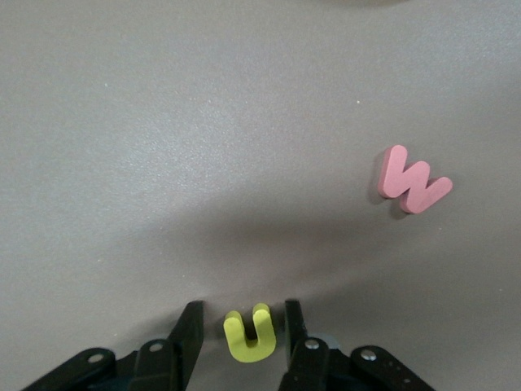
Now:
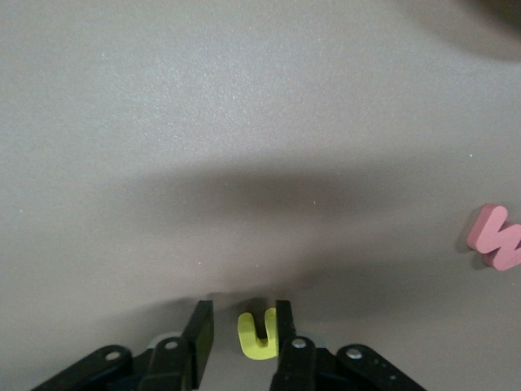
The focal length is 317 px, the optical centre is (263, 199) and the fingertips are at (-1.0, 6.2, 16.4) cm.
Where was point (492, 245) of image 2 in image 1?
[401, 187]
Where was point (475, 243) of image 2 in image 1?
[383, 188]
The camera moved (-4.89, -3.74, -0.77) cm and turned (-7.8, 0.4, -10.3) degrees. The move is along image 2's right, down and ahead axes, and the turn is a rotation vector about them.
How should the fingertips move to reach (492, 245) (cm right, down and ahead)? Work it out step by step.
In image 1: (401, 187)
Lens distortion: small
Without the rotation = (401, 187) rotated by (7.8, -0.4, 10.3) degrees = (403, 169)
Parallax in x = 403 - 492 = -89 px
Pixels from centre = 403 - 263 = 140 px
Depth = (focal length × move right - pixels from centre × move ahead) / parallax = (317 × (-4.89) - 140 × (-0.77)) / (-89) = (-1550.13 - (-107.8)) / (-89) = -1442.33 / (-89) = 16.2 cm
Right of the camera ≈ 11.9 cm
Down from the camera ≈ 2.4 cm
Offset = (right, down, depth) - fingertips = (11.9, 2.4, 16.2) - (-1.0, 6.2, 16.4) = (12.9, -3.8, -0.2) cm
Between the fingers? no
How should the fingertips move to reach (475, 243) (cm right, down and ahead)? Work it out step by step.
In image 1: (383, 188)
Lens distortion: small
Without the rotation = (383, 188) rotated by (7.8, -0.4, 10.3) degrees = (386, 166)
Parallax in x = 386 - 475 = -89 px
Pixels from centre = 386 - 263 = 123 px
Depth = (focal length × move right - pixels from centre × move ahead) / parallax = (317 × (-4.89) - 123 × (-0.77)) / (-89) = (-1550.13 - (-94.71)) / (-89) = -1455.42 / (-89) = 16.4 cm
Right of the camera ≈ 11.2 cm
Down from the camera ≈ 2.3 cm
Offset = (right, down, depth) - fingertips = (11.2, 2.3, 16.4) - (-1.0, 6.2, 16.4) = (12.2, -3.9, 0.0) cm
Between the fingers? no
